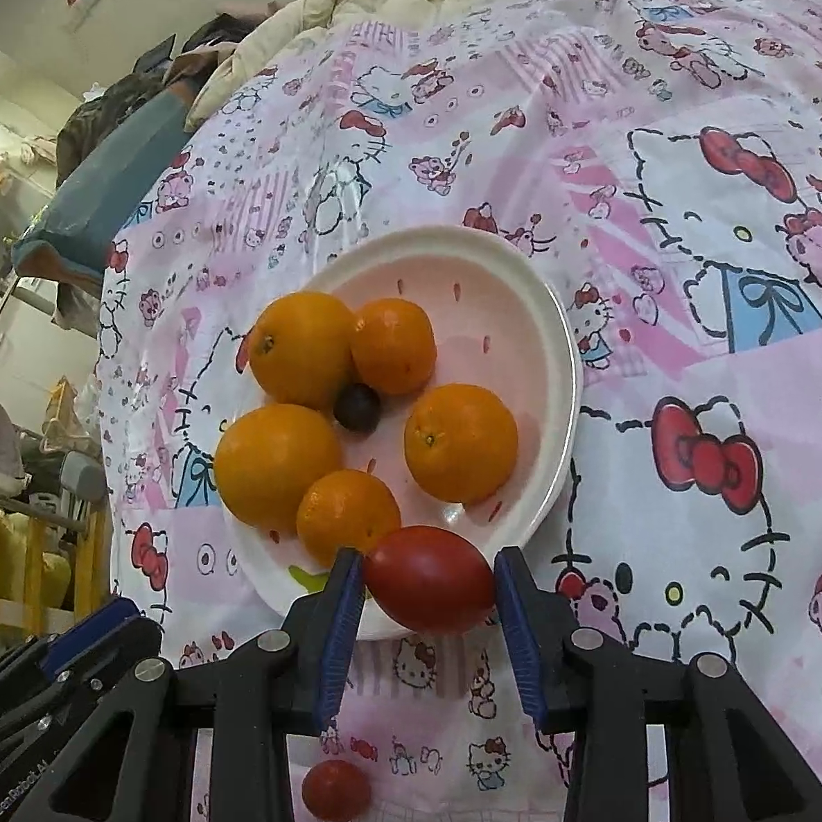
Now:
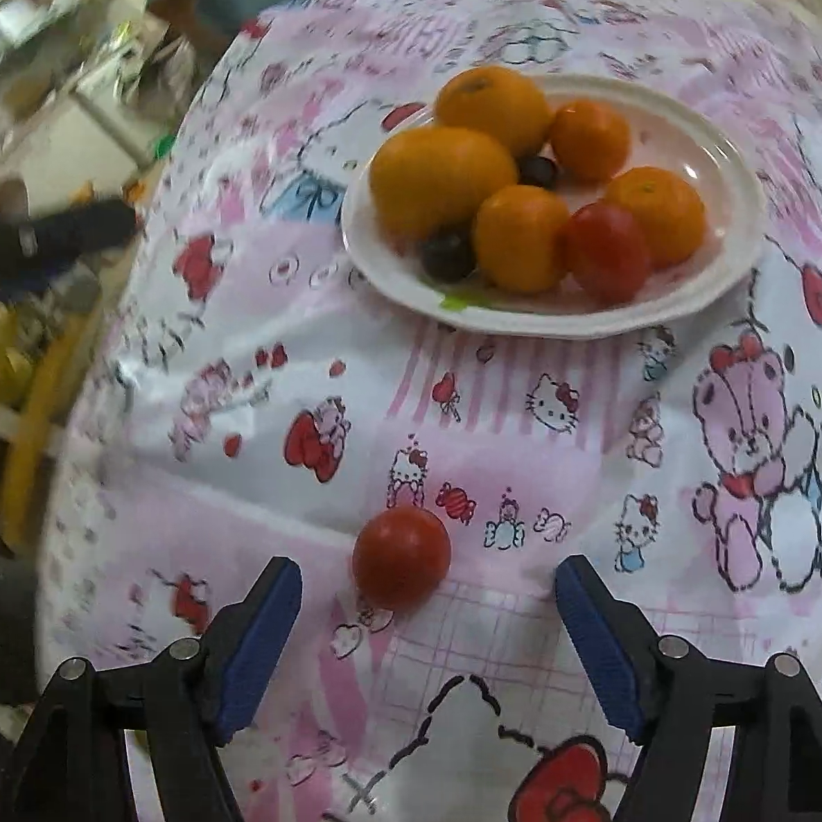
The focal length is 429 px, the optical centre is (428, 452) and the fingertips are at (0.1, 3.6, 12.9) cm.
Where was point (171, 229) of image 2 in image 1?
[120, 518]
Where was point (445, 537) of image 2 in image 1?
[360, 774]
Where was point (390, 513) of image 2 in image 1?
[318, 767]
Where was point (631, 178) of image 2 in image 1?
[414, 427]
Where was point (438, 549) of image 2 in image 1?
[353, 787]
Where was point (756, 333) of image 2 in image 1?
[576, 570]
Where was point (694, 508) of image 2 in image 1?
[537, 739]
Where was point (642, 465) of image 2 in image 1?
[479, 719]
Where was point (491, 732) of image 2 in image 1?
out of view
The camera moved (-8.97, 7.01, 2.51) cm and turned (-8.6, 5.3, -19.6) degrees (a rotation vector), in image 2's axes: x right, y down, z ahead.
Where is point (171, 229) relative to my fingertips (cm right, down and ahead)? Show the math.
Same point in image 1: (120, 518)
Lens distortion: too large to triangulate
Estimated depth ≈ 21.6 cm
Right of the camera ≈ -16.9 cm
Down from the camera ≈ -14.7 cm
From the fingertips = (right, down, depth) − fingertips = (-16.9, -14.7, 21.6) − (0.1, 3.6, 12.9) = (-17.0, -18.3, 8.7) cm
Would closing now pinch that exact spot? no
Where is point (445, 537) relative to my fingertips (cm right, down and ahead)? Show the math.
Same point in image 1: (360, 774)
Lens distortion: too large to triangulate
Estimated depth ≈ 13.1 cm
Right of the camera = (x − centre x) × depth / focal length = (445 − 428) × 13.1 / 429 = 0.5 cm
Down from the camera = (y − centre y) × depth / focal length = (537 − 452) × 13.1 / 429 = 2.6 cm
From the fingertips = (right, down, depth) − fingertips = (0.5, 2.6, 13.1) − (0.1, 3.6, 12.9) = (0.4, -1.0, 0.2) cm
Would closing now pinch that exact spot? yes
